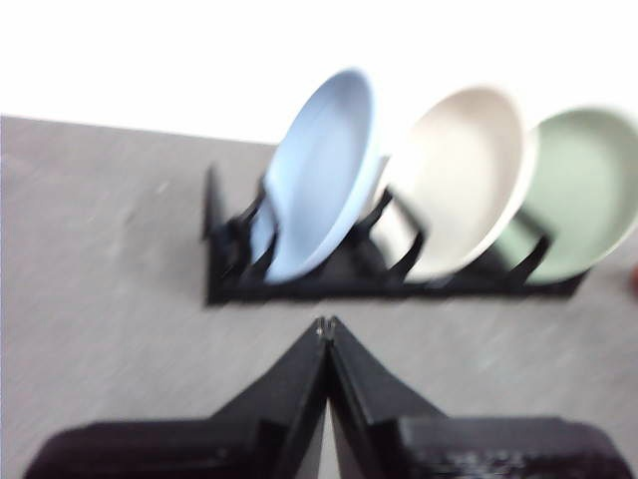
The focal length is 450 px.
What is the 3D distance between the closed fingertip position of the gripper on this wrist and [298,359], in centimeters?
3.2

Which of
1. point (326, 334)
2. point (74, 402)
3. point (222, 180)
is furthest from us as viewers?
point (222, 180)

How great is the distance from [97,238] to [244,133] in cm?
34.9

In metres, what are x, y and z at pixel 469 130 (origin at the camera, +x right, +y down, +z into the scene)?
(0.147, -0.113, 0.468)

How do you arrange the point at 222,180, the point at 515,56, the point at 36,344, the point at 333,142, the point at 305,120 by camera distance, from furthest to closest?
the point at 515,56 > the point at 222,180 > the point at 305,120 > the point at 333,142 > the point at 36,344

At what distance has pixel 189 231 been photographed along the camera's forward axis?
475mm

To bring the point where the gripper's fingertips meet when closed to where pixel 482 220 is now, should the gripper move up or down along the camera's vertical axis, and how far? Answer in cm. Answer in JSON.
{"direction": "up", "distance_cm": 4.5}

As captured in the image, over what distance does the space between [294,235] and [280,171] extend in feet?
0.279

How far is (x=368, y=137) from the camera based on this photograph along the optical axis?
0.335 m

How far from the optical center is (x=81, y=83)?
2.075 feet

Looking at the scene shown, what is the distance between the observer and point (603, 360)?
423 millimetres

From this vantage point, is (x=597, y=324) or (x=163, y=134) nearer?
(x=597, y=324)

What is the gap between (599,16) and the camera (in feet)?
2.489

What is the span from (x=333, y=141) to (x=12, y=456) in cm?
33.1

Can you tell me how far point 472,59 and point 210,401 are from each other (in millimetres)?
686

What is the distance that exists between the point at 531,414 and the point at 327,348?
0.308 m

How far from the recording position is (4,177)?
49.5 centimetres

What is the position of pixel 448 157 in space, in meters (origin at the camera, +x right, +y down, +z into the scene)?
(0.131, -0.090, 0.489)

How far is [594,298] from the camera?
1.698 feet

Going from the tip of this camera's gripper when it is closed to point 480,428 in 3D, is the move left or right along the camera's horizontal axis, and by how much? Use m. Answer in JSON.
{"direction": "right", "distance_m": 0.019}

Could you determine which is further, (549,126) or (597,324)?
(549,126)

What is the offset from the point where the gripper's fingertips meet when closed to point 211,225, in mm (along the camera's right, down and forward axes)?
(-90, -39, 223)

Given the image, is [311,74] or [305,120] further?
[311,74]

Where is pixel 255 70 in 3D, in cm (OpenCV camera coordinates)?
(-10.6, -25.5, 68.2)

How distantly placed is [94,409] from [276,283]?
0.536 ft

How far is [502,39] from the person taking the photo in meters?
0.745

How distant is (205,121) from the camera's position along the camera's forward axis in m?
0.702
